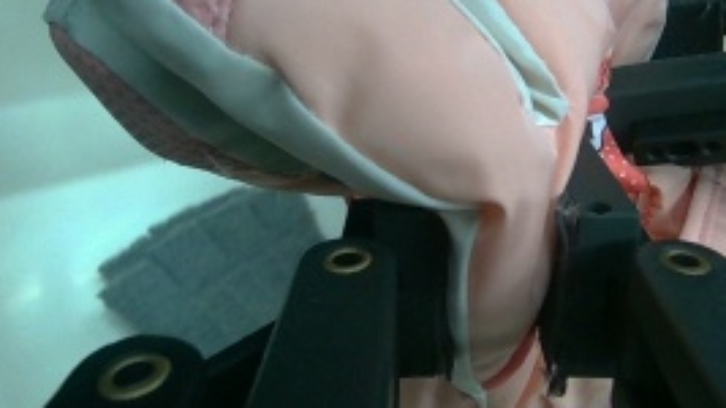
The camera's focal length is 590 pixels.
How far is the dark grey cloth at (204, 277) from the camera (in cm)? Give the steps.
Actual size: about 9.5 cm
Endpoints: (125, 321), (314, 218)
Apparent size = sqrt((314 - 125)^2 + (321 - 218)^2) = 215 px
Distance = focal length * actual size / apparent size = 590 * 9.5 / 215 = 26.1 cm
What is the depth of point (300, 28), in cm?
7.0
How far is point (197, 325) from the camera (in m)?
0.253
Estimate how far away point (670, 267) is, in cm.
7.2
